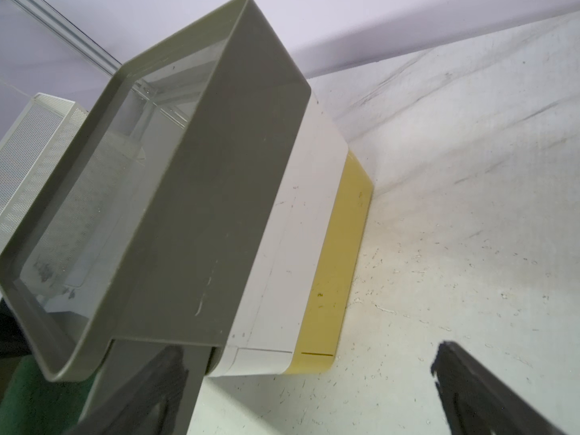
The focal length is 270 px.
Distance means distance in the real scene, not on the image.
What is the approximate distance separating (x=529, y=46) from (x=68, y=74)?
34.04 inches

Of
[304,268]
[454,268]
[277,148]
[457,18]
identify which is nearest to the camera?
[277,148]

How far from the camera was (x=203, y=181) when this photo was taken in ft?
0.447

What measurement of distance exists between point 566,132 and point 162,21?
630mm

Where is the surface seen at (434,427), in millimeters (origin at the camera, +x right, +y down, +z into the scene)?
(110, 147, 203)

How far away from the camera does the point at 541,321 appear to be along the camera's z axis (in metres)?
0.188

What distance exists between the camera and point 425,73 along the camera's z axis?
0.323m

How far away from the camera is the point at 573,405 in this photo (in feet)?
0.545

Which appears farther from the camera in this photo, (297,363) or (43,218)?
(43,218)

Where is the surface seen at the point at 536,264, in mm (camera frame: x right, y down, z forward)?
(193, 34, 199)

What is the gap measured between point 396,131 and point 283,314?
245 mm

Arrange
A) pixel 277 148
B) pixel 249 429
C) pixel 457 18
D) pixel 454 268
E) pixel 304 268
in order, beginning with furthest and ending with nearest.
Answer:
pixel 457 18
pixel 249 429
pixel 454 268
pixel 304 268
pixel 277 148

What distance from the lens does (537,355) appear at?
0.600ft

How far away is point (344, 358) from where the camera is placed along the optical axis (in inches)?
10.20

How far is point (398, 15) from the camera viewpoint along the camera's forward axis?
341 mm

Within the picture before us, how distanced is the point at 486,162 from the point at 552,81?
0.095 meters

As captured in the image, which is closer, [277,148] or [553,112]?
[277,148]

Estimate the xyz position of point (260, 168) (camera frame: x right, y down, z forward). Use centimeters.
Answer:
(-1.7, -2.8, 16.5)

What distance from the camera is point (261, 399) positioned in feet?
0.963

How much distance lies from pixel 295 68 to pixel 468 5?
0.924 feet

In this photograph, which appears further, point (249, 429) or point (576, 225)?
point (249, 429)

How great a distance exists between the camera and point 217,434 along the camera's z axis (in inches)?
12.16

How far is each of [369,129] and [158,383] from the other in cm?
33.2
